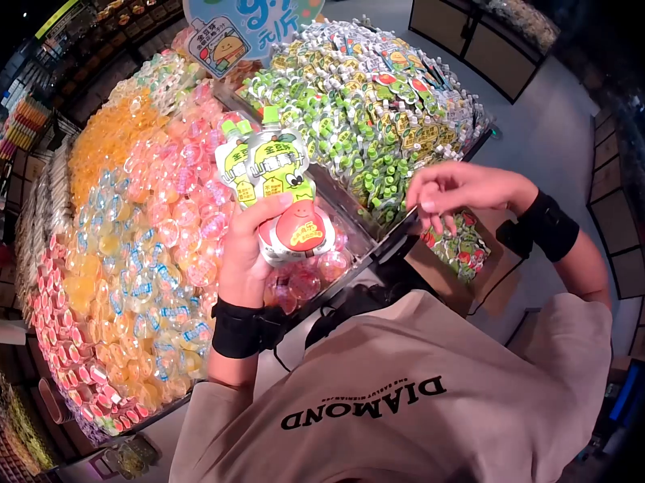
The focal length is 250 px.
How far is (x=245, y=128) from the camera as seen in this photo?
26.1cm

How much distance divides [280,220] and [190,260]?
0.381 meters

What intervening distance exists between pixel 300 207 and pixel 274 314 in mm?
150

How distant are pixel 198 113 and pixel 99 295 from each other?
0.623 metres

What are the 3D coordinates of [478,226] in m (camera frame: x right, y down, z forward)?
(0.628, -0.060, 0.852)

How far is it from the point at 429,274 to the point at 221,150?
2.314 ft

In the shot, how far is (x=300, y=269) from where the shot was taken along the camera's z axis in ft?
1.988

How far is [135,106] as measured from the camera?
704 mm

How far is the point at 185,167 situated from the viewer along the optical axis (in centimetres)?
56.0

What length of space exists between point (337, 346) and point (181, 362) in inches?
15.97

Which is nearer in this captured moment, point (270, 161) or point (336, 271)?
point (270, 161)

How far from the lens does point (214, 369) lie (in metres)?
0.326

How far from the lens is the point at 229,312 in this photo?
11.89 inches

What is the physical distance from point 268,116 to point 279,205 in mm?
94

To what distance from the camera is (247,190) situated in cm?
24.8

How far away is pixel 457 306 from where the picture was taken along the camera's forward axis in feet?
2.277

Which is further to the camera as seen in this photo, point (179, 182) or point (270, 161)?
point (179, 182)

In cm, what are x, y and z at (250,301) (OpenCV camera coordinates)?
(-9.2, 7.9, 30.6)

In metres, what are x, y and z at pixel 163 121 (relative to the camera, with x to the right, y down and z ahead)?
(-0.572, -0.449, 0.694)

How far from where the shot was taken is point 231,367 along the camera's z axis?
1.075 feet
